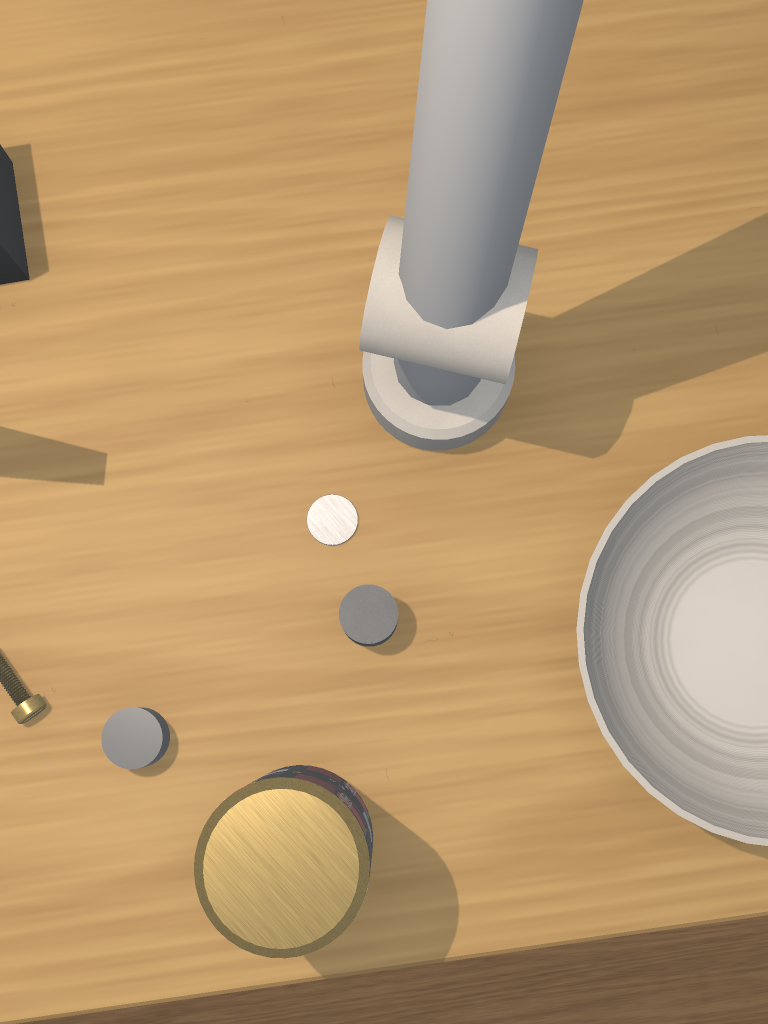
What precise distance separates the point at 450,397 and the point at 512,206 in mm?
179

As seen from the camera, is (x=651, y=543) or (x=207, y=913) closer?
(x=207, y=913)

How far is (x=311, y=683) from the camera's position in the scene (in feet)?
2.10

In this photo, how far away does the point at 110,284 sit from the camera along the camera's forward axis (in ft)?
2.19

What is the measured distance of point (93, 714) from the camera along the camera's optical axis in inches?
25.19

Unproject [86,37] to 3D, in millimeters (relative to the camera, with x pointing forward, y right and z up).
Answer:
(687, -149, 237)

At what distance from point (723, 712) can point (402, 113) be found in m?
0.33

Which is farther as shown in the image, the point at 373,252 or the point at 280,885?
the point at 373,252

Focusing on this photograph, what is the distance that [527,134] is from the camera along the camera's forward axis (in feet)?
1.30

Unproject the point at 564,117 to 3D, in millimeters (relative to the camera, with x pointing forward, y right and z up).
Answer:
(681, 89, 195)

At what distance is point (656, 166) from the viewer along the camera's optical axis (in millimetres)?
677

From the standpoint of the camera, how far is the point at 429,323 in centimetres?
51.0

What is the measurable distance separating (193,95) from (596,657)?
0.34m

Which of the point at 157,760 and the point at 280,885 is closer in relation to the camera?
the point at 280,885

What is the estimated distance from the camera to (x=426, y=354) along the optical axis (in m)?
0.52

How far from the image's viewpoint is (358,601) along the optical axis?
618 mm

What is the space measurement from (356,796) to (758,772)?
18.2cm
